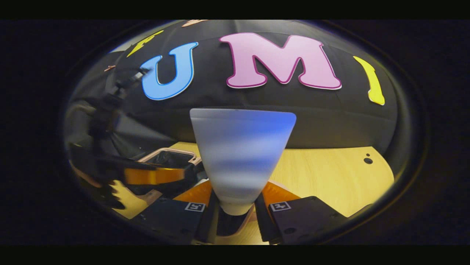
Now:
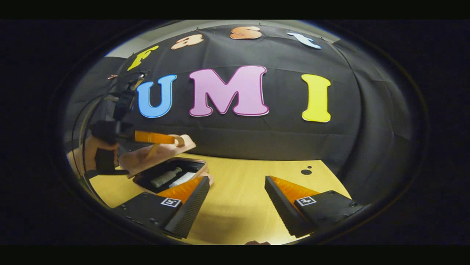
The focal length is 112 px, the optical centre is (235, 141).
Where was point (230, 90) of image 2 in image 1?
[289, 55]
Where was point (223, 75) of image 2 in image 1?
[273, 39]
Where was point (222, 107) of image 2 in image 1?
[282, 74]
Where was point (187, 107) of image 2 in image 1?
[221, 77]
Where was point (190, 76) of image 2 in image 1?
[221, 39]
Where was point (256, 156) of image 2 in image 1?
[316, 143]
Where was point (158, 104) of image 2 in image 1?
[171, 79]
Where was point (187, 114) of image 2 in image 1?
[223, 86]
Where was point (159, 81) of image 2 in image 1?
[171, 52]
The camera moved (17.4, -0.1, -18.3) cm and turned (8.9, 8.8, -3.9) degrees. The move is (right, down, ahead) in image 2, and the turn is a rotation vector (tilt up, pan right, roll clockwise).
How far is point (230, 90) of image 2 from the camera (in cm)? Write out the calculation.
Match in image 1: (289, 55)
Lens distortion: too large to triangulate
Depth by eye ≈ 44.9 cm
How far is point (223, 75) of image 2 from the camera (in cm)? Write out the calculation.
Match in image 1: (273, 39)
Lens distortion: too large to triangulate
Depth by eye ≈ 41.6 cm
